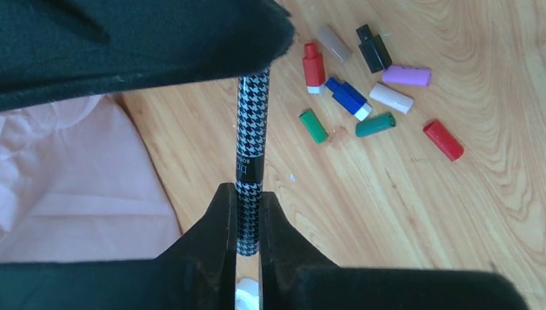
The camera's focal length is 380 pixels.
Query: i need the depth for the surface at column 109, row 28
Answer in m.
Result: 0.064 m from the camera.
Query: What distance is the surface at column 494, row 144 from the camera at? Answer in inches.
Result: Estimated at 10.5 in.
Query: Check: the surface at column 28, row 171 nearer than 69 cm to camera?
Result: Yes
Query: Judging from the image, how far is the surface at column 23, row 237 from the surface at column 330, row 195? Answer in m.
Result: 0.387 m or so.
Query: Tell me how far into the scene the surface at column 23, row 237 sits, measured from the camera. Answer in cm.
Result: Looks like 45.5 cm.
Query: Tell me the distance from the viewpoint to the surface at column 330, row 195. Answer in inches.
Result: About 15.0 in from the camera.
